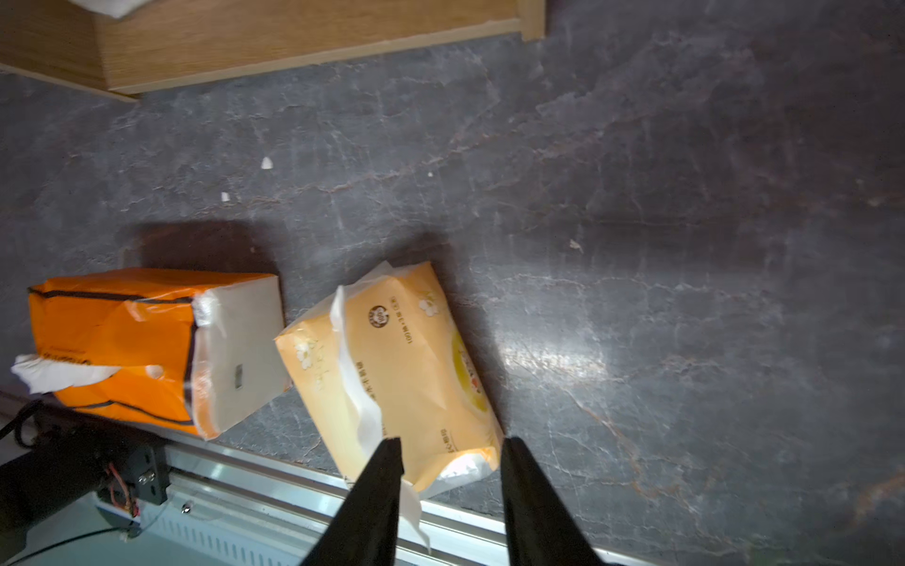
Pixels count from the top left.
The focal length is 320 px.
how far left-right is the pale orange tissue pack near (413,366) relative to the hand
1.9 centimeters left

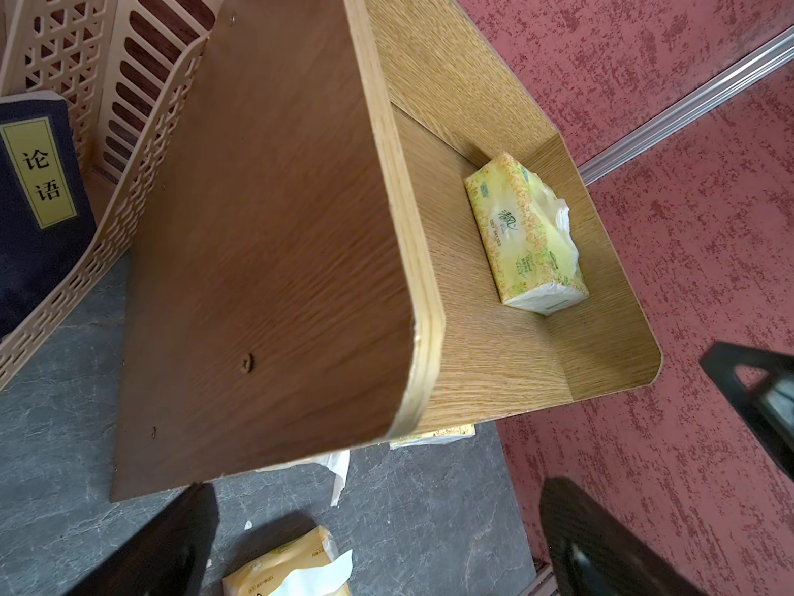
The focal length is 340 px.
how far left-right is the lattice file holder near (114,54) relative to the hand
24.1 centimeters left

